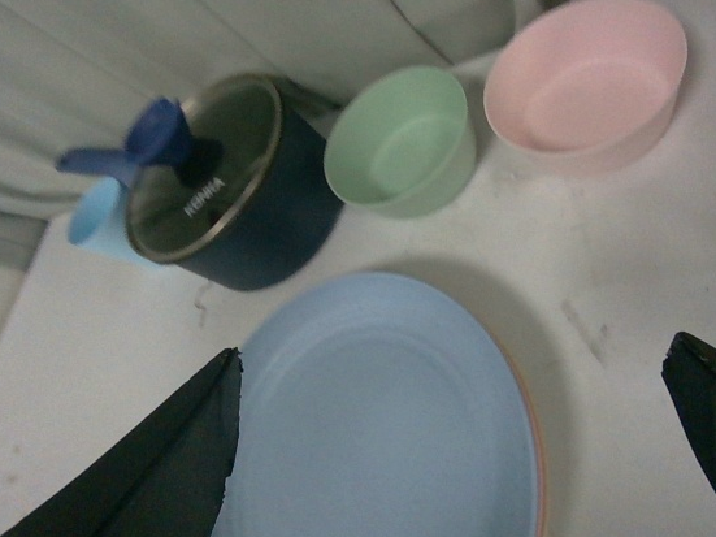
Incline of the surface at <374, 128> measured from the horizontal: 69 degrees
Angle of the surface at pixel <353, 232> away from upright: 90 degrees
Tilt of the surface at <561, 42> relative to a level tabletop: 71 degrees
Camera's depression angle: 48 degrees
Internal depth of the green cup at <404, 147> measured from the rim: 4.1 centimetres
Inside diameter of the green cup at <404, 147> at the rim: 11.1 centimetres
